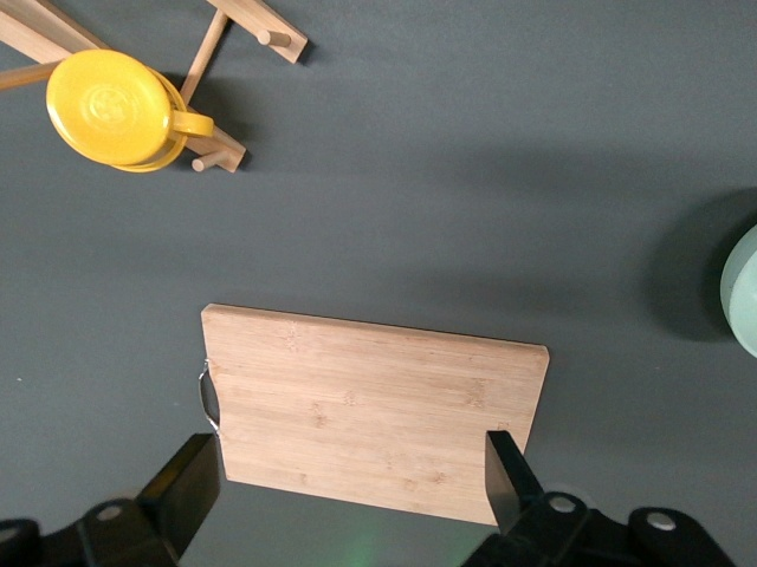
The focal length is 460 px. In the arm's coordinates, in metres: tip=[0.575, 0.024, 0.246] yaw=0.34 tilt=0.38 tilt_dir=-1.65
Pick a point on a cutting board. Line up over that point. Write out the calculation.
Cutting board: pixel (343, 410)
Going straight down, the gripper lands at: (416, 237)
Offset right in the image ~ -0.072 m
Offset up in the image ~ -0.186 m
Image right, in the arm's axes = (cos(yaw), sin(yaw)) = (cos(0.34), sin(0.34)) = (0.943, 0.333)
Image up, in the arm's axes = (-sin(yaw), cos(yaw)) = (-0.333, 0.943)
Move = offset right * image right + offset up * image up = -0.072 * (0.943, 0.333) + (-0.186) * (-0.333, 0.943) = (-0.006, -0.199) m
New position = tip + move = (0.575, 0.024) + (-0.006, -0.199) = (0.569, -0.175) m
Distance to move = sqrt((-0.006)**2 + (-0.199)**2) = 0.199 m
Lined up before the move (within 0.02 m)? 0.199 >= 0.02, so no
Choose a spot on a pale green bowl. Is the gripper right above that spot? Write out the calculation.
Pale green bowl: pixel (739, 272)
Going straight down, the gripper lands at: (416, 237)
Offset right in the image ~ 0.228 m
Offset up in the image ~ 0.000 m
Image right, in the arm's axes = (cos(yaw), sin(yaw)) = (cos(0.34), sin(0.34)) = (0.943, 0.333)
Image up, in the arm's axes = (-sin(yaw), cos(yaw)) = (-0.333, 0.943)
Move = offset right * image right + offset up * image up = 0.228 * (0.943, 0.333) + 0.000 * (-0.333, 0.943) = (0.215, 0.076) m
New position = tip + move = (0.575, 0.024) + (0.215, 0.076) = (0.790, 0.100) m
Distance to move = sqrt(0.215**2 + 0.076**2) = 0.228 m
Lined up (within 0.02 m)? 0.228 >= 0.02, so no
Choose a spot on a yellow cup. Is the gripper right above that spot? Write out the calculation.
Yellow cup: pixel (114, 109)
Going straight down, the gripper lands at: (416, 237)
Offset right in the image ~ -0.175 m
Offset up in the image ~ 0.112 m
Image right, in the arm's axes = (cos(yaw), sin(yaw)) = (cos(0.34), sin(0.34)) = (0.943, 0.333)
Image up, in the arm's axes = (-sin(yaw), cos(yaw)) = (-0.333, 0.943)
Move = offset right * image right + offset up * image up = -0.175 * (0.943, 0.333) + 0.112 * (-0.333, 0.943) = (-0.202, 0.047) m
New position = tip + move = (0.575, 0.024) + (-0.202, 0.047) = (0.373, 0.071) m
Distance to move = sqrt((-0.202)**2 + 0.047**2) = 0.207 m
Lined up (within 0.02 m)? 0.207 >= 0.02, so no
